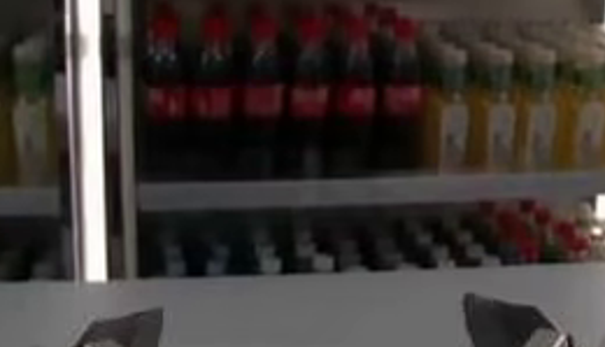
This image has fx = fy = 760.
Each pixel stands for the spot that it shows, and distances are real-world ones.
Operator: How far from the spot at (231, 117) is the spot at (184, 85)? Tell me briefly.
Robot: Approximately 8.4 centimeters.
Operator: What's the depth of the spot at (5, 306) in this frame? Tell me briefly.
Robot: Approximately 54.6 centimeters.
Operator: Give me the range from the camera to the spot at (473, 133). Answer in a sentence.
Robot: It's 118.2 centimeters away.
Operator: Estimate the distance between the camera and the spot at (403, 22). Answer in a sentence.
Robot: The depth is 117.8 centimeters.
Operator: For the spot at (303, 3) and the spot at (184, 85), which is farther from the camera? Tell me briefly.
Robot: Looks like the spot at (303, 3).
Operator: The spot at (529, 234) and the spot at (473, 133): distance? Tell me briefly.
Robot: Somewhere around 23.0 centimeters.
